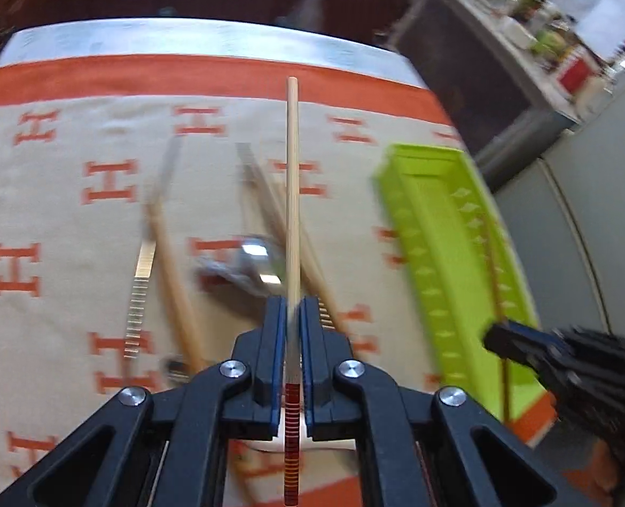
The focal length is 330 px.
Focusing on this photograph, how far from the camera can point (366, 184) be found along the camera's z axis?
33.6 cm

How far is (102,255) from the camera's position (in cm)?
21.1

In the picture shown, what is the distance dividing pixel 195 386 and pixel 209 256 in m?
0.18

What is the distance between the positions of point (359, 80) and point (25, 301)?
18.42 inches

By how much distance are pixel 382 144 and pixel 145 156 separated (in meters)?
0.27

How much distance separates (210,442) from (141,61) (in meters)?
0.39

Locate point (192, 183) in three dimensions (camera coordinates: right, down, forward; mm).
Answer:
(-102, -59, 263)

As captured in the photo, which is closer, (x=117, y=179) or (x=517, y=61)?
(x=117, y=179)

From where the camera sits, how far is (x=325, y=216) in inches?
11.84

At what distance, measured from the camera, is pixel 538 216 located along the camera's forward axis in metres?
0.64

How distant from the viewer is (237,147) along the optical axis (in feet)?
0.96

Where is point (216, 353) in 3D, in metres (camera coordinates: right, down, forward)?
(-0.067, 0.072, 0.220)

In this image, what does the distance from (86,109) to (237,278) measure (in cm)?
23.0

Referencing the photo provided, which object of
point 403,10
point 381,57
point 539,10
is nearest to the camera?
point 381,57

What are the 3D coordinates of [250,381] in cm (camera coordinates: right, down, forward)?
(-1.6, 3.5, 8.3)

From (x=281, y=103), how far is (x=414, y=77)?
30.1cm

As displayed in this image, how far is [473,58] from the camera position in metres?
0.70

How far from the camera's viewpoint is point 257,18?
807 mm

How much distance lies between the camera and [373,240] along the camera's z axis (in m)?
0.31

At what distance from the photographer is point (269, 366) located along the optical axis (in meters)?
0.09

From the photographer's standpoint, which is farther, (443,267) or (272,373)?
(443,267)

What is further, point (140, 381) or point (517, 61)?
point (517, 61)

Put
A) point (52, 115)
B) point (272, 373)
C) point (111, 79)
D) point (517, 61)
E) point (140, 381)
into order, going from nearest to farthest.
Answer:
1. point (272, 373)
2. point (140, 381)
3. point (52, 115)
4. point (111, 79)
5. point (517, 61)
